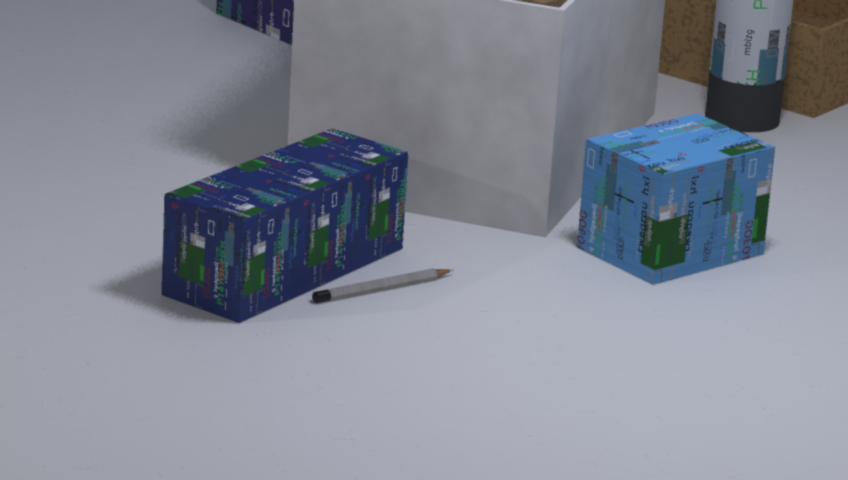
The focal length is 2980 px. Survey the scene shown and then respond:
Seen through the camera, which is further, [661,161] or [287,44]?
[287,44]

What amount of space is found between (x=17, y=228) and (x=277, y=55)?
1.463 ft

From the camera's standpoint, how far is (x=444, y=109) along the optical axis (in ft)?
6.96

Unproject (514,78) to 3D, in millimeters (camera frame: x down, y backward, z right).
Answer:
(-114, -2094, 64)

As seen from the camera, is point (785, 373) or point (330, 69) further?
point (330, 69)

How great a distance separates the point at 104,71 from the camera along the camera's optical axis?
240.8 cm

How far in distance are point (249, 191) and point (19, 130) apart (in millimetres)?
356

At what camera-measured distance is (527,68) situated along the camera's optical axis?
208.8 centimetres

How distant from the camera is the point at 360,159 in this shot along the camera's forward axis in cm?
204.2

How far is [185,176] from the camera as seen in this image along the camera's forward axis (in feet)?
7.21

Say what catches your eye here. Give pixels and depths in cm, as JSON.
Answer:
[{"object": "pencil", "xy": [378, 284], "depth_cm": 201.3}]

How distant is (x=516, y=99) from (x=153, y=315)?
0.32 metres

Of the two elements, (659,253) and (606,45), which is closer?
(659,253)

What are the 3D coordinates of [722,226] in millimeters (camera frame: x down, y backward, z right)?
(-9, -2083, 209)

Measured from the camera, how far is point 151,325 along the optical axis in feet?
6.37

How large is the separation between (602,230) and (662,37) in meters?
0.43

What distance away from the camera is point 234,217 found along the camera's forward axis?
1929mm

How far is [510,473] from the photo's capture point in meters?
1.77
